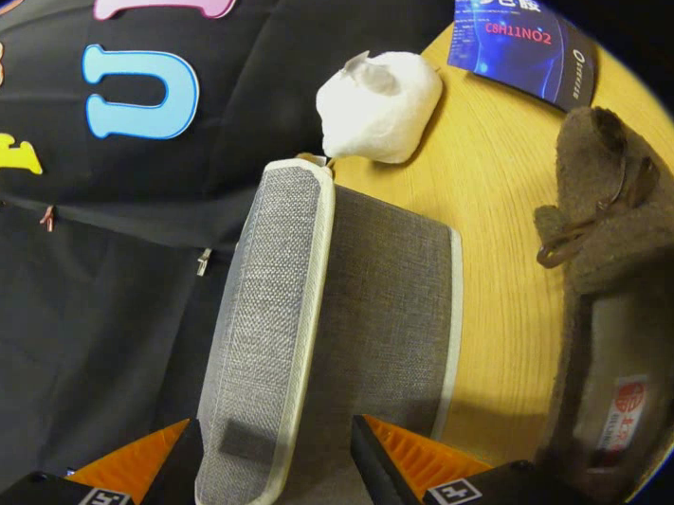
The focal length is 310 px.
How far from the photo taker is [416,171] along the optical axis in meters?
0.375

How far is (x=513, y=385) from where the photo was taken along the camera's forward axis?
0.162 metres

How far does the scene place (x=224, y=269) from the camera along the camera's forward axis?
1048 millimetres

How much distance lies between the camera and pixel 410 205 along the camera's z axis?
1.206 ft

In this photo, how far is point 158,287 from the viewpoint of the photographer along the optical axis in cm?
93.3

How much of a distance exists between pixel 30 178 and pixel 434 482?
55.67 inches

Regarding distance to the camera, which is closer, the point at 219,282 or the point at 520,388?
the point at 520,388

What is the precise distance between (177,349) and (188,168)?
0.653m

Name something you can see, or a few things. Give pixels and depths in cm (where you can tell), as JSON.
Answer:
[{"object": "brown fuzzy shoe", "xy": [621, 323]}, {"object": "white crumpled wad", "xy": [378, 105], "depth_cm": 29.9}, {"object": "black cloth wall", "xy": [81, 323], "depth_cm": 76.3}, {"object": "blue printed card", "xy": [516, 28]}, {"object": "wooden table", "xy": [499, 190], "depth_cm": 24.1}, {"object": "grey fabric storage box", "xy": [393, 323], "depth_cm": 19.5}]

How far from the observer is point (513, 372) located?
167mm

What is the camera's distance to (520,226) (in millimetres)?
209

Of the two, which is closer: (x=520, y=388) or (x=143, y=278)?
(x=520, y=388)

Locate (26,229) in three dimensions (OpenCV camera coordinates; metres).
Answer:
(-1.269, -0.189, 0.814)

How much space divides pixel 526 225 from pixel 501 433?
0.166 metres

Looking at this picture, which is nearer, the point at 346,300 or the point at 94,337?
the point at 346,300

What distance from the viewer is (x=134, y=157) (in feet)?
2.369

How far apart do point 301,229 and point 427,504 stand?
14.4 centimetres

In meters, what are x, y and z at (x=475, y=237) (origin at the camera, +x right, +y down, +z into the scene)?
(0.121, -0.019, 0.254)
